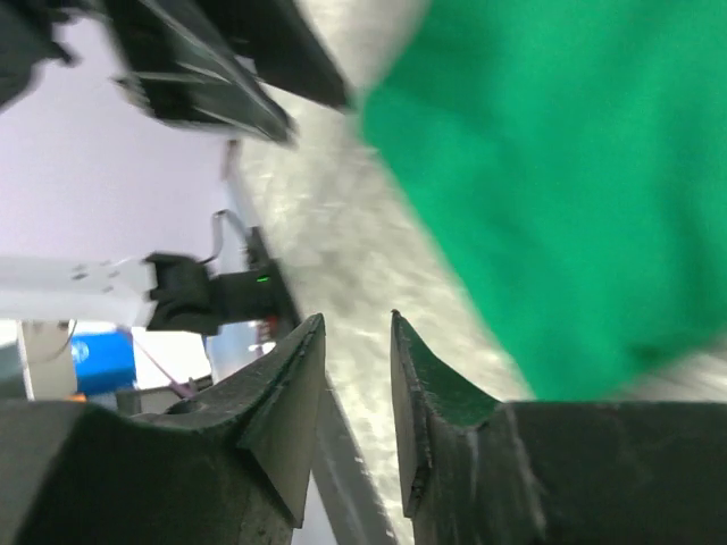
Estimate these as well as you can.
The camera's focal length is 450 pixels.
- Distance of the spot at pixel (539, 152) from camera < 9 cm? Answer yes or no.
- No
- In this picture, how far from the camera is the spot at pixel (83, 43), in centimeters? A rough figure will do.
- About 55 cm
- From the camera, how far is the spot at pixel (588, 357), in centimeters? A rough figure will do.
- About 18 cm
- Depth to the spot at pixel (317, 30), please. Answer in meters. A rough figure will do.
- About 0.39 m
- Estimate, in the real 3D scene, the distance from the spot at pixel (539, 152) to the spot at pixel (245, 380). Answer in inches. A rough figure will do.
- About 6 in
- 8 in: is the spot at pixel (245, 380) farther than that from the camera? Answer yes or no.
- No
